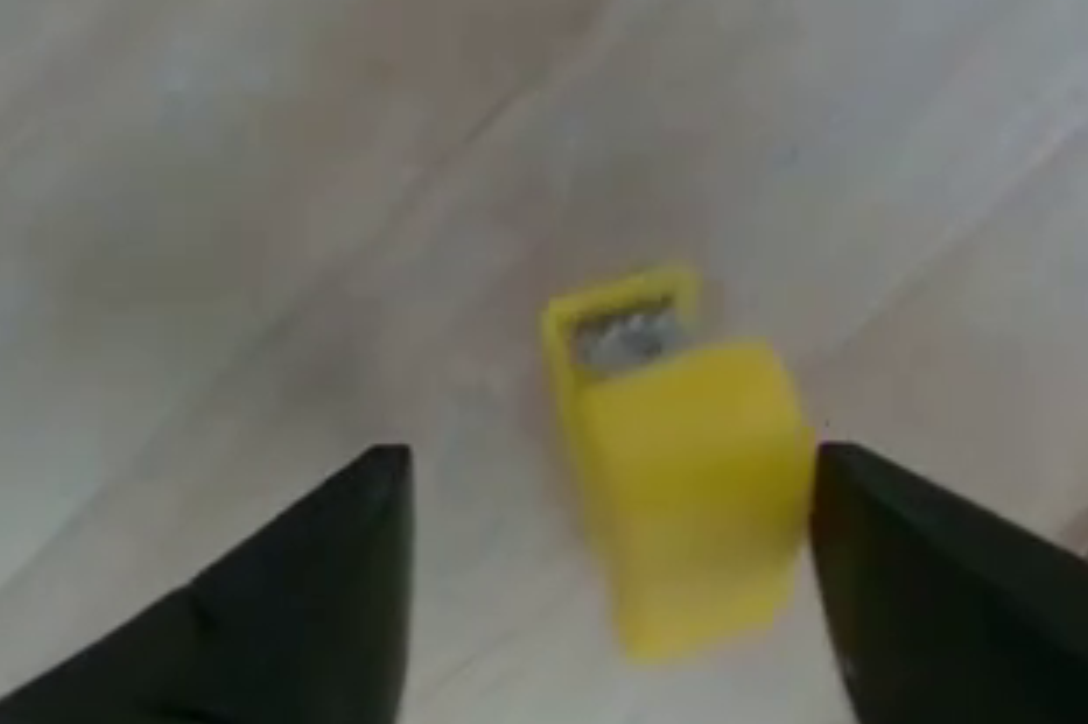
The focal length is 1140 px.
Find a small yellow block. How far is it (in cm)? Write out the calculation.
Pixel: (683, 417)
Edges: (646, 273), (741, 631)
Apparent size = √((741 − 646)² + (631 − 273)²) = 370 px
True size ≈ 3.5 cm
Distance from the camera = focal length × true size / apparent size = 1140 × 3.5 / 370 = 10.8 cm
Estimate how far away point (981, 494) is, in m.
0.13
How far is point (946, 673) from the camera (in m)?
0.08
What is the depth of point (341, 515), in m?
0.09
